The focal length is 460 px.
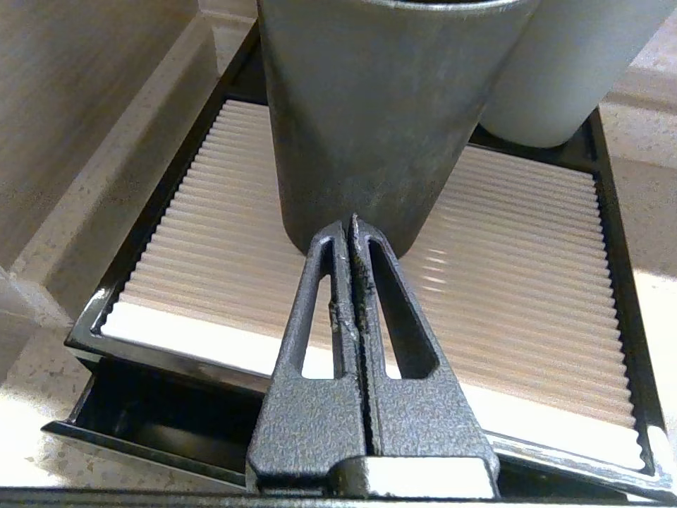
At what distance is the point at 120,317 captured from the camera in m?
0.17

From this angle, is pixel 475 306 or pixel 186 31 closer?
pixel 475 306

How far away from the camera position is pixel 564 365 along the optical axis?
18.9 centimetres

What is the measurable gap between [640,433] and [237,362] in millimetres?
151

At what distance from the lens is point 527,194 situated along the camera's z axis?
0.771 feet

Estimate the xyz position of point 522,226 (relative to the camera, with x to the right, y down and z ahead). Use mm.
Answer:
(87, -13, 225)

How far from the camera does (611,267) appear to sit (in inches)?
8.48

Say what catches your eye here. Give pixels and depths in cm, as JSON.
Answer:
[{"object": "dark metal cup", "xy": [379, 120], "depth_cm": 12.1}, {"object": "pale cup", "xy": [563, 70], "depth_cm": 21.5}, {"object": "black box", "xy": [90, 331], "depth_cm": 16.6}, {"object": "ribbed lid", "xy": [513, 296], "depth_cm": 20.7}]

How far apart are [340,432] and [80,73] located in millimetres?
231

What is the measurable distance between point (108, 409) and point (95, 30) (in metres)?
0.19

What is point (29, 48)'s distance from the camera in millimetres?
189

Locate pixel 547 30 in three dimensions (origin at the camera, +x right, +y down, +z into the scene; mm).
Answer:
(89, -96, 204)

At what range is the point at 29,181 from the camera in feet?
0.67

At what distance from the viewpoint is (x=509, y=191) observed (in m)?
0.24

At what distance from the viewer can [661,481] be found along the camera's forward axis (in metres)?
0.16

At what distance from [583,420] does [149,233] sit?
0.19 meters

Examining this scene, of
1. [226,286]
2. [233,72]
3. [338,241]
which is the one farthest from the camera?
[233,72]

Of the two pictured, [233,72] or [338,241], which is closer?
[338,241]
